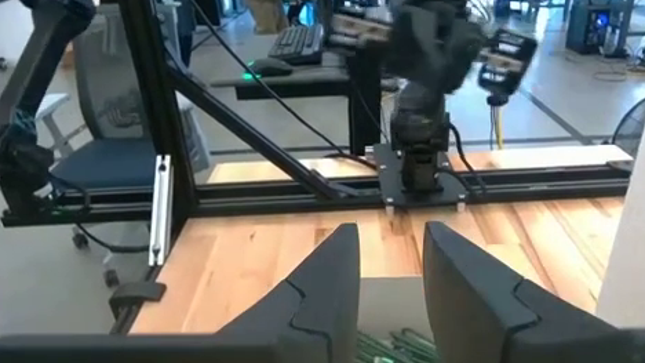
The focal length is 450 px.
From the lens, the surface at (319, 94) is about 45.5 inches away.
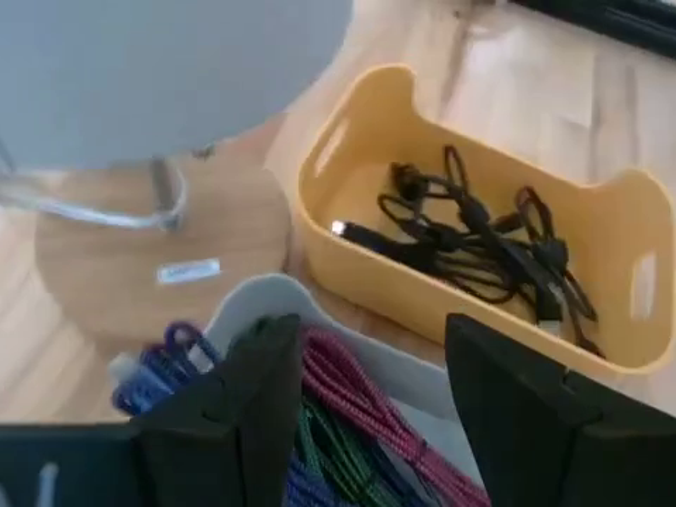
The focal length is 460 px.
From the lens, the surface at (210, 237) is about 10.2 inches away.
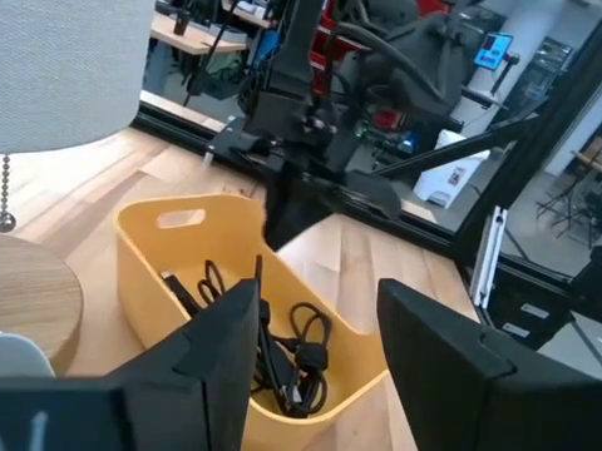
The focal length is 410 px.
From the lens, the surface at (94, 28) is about 5.5 inches away.
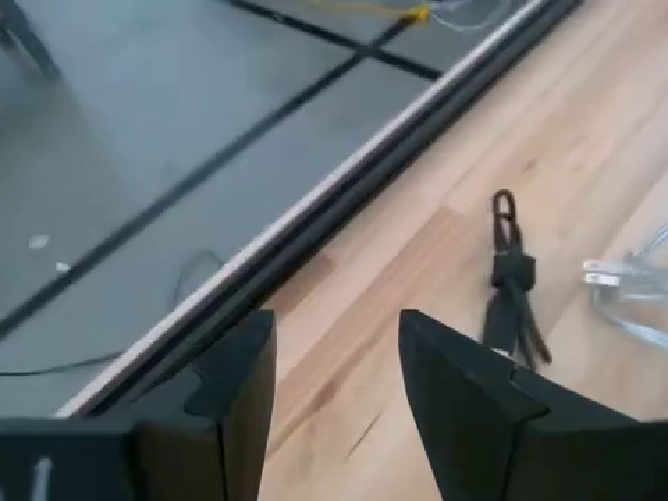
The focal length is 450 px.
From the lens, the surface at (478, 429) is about 2.8 inches away.
